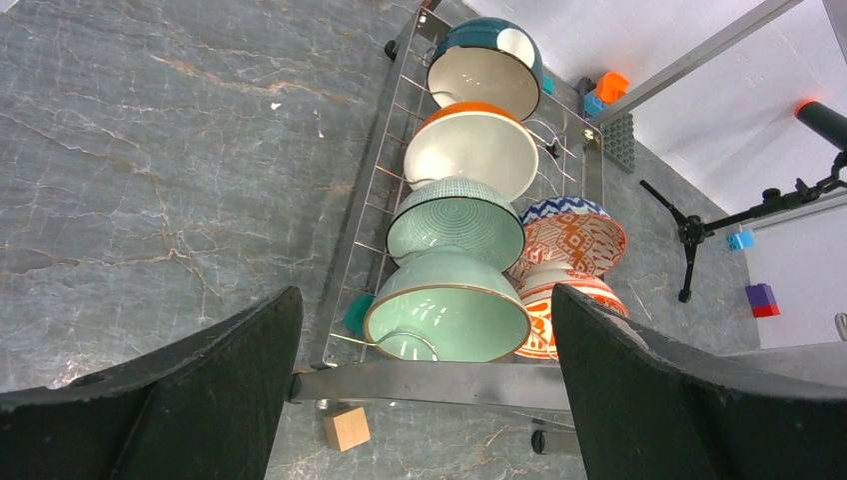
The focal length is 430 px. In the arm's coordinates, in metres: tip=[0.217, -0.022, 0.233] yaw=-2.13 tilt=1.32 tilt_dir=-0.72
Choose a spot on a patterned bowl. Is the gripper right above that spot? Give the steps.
Patterned bowl: pixel (456, 214)
Going straight down, the gripper lands at: (268, 362)
Offset right in the picture: about 0.097 m
Offset up in the picture: about 0.101 m
Picture right, in the arm's axes = (cos(yaw), sin(yaw)) = (cos(-2.13), sin(-2.13)) = (-0.531, -0.848)
Picture up, in the arm's axes = (-sin(yaw), cos(yaw)) = (0.848, -0.531)
Move = offset right * picture right + offset up * picture up = 0.097 * (-0.531, -0.848) + 0.101 * (0.848, -0.531) = (0.034, -0.136) m
New position = tip + move = (0.217, -0.022) + (0.034, -0.136) = (0.251, -0.158) m
Distance to move = sqrt(0.034^2 + (-0.136)^2) = 0.140 m
Lined up (within 0.02 m)? 0.140 >= 0.02, so no
